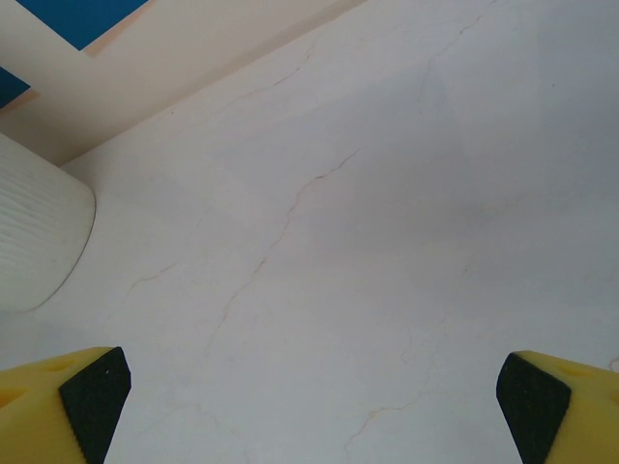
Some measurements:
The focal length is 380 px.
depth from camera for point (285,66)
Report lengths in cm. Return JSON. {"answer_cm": 47}
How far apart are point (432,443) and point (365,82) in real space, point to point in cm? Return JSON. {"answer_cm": 32}
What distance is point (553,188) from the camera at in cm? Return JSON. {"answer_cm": 25}
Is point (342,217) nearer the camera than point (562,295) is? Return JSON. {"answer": false}
